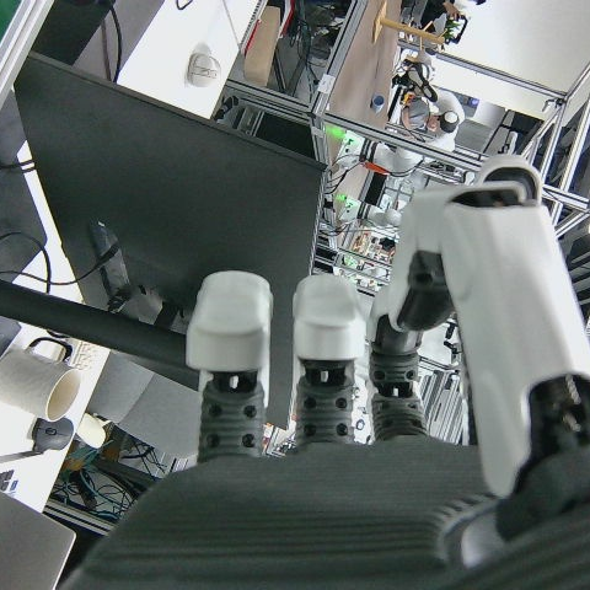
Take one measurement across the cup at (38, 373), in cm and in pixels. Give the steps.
Real size ≈ 11.7 cm
Opposite edges: (2, 357), (77, 391)
Apparent size = √((77 - 2)² + (391 - 357)²) = 82 px
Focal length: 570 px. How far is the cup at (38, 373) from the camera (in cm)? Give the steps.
Depth = focal length × real size / apparent size = 570 × 11.7 / 82 = 81.3 cm
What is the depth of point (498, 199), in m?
0.190
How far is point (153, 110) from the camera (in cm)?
49.5
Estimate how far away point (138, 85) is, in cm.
91.6
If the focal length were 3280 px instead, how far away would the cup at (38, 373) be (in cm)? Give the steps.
Depth = focal length × real size / apparent size = 3280 × 11.7 / 82 = 468.0 cm
